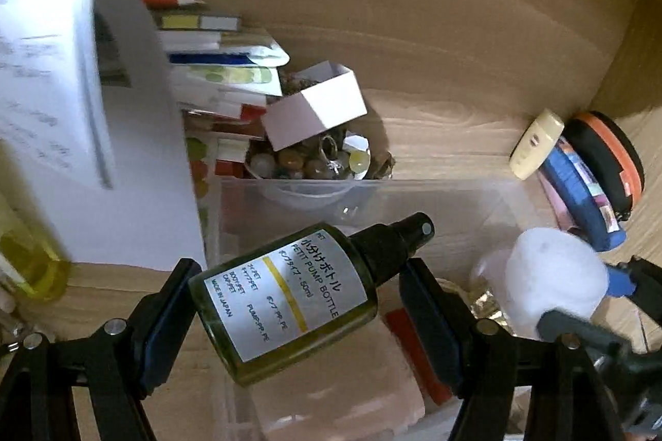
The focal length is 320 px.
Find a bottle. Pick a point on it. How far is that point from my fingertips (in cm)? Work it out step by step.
Where the fingertips would meet: pixel (300, 273), depth ≈ 13.1 cm
Bottle: pixel (277, 304), depth ≈ 8.3 cm
Forward = object depth − fingertip depth = 8.3 − 13.1 = -4.8 cm
Right of the fingertips ≈ -0.6 cm
Down from the fingertips ≈ -0.4 cm
Straight-line distance = √(forward² + right² + down²) = √((-4.8)² + (-0.6)² + (-0.4)²) = 4.9 cm
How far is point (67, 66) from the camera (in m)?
0.049
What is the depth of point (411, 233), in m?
0.109
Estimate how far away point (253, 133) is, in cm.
15.6
